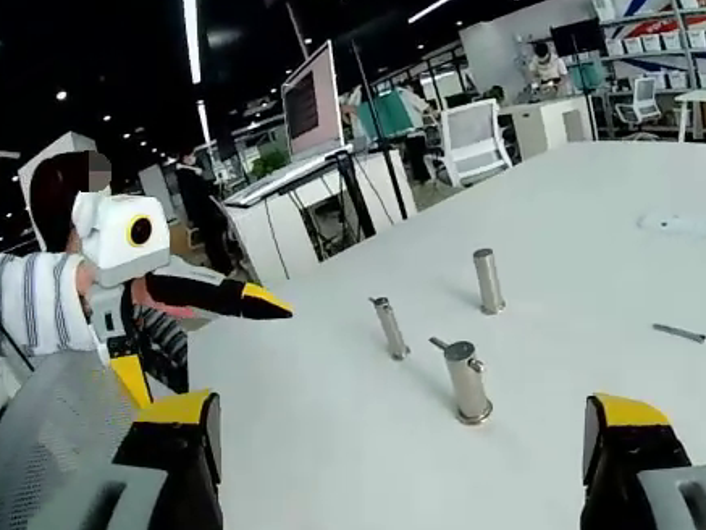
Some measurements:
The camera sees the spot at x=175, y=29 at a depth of 258.4 cm.
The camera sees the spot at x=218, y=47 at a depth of 335.6 cm.
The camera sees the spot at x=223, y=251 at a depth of 361.2 cm.
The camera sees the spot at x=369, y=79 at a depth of 168.1 cm.
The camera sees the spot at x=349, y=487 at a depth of 19.9 cm.
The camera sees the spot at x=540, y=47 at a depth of 390.3 cm.
